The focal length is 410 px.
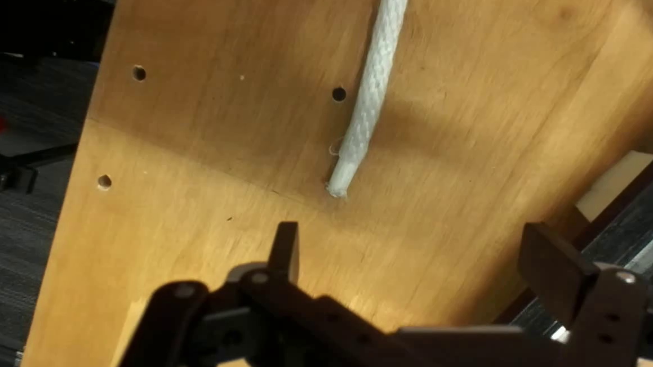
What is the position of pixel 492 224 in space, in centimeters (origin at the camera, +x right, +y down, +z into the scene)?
(12.0, 3.0, 29.6)

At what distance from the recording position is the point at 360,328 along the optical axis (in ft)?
0.28

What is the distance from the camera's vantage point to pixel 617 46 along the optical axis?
0.873 feet

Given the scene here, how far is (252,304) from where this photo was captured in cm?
10.7

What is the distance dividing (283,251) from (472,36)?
20.9 centimetres

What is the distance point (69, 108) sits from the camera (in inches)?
40.05

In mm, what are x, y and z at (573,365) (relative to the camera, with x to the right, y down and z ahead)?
(44, 33, 73)

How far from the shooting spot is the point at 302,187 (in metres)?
0.29

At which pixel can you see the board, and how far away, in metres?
[453, 191], 0.292 metres

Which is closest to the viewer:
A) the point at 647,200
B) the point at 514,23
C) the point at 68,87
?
the point at 647,200

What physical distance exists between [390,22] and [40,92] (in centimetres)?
104.6

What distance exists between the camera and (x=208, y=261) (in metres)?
0.31

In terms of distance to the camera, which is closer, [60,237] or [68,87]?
[60,237]

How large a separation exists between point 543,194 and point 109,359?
35.5 cm

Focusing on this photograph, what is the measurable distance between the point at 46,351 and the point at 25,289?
3.451 ft

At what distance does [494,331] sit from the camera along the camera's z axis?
0.312 feet

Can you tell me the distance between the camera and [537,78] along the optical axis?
27.2cm

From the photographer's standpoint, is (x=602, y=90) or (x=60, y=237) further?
(x=60, y=237)
